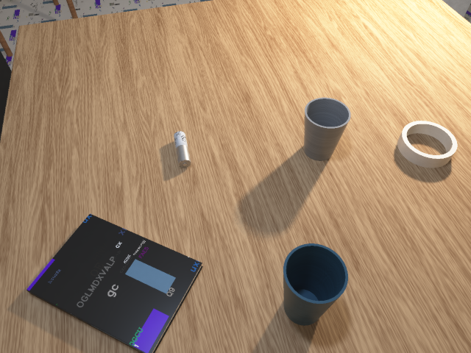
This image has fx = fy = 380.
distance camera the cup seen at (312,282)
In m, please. 0.497 m.
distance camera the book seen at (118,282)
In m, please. 0.513 m.
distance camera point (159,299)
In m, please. 0.498 m.
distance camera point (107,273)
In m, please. 0.521 m.
